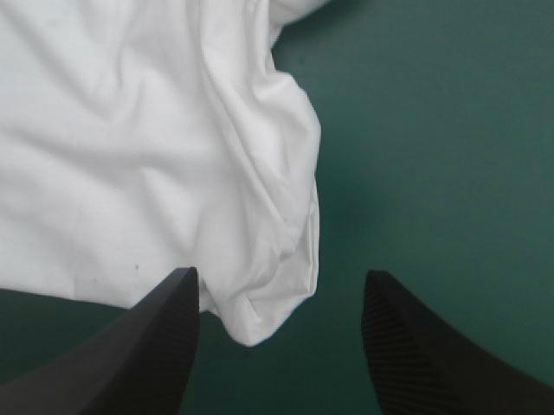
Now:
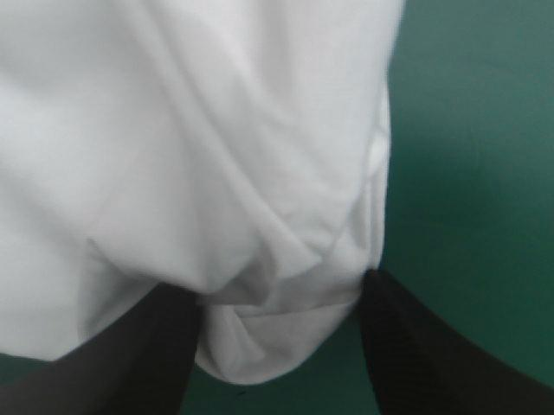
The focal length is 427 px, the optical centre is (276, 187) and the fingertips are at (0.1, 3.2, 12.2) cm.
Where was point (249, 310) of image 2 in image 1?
[255, 294]
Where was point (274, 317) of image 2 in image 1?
[264, 301]
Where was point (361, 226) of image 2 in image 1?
[307, 248]
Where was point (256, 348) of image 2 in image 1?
[258, 317]
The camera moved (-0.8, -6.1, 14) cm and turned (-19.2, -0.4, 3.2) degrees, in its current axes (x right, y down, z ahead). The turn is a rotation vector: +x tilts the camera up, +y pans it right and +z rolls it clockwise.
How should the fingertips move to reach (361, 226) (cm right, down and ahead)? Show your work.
Same point in image 1: (307, 248)
Lens distortion: small
With the camera's turn undone = (307, 248) rotated by (19.2, 0.4, -3.2) degrees = (310, 102)
Shift in y = 102 - 226 = -124 px
Pixels from centre = 102 - 187 = -85 px
Depth = (focal length * move down - pixels from centre * move ahead) / shift = (427 * (-6.1) - (-85) * 14) / (-124) = (-2604.7 - (-1190)) / (-124) = -1414.7 / (-124) = 11.4 cm
Right of the camera = (x - centre x) * depth / focal length = (361 - 276) * 11.4 / 427 = 2.3 cm
Down from the camera = (y - centre y) * depth / focal length = (226 - 187) * 11.4 / 427 = 1.0 cm
Offset = (right, down, depth) - fingertips = (2.3, 1.0, 11.4) - (0.1, 3.2, 12.2) = (2.2, -2.2, -0.8) cm
Would closing now pinch that exact spot? no
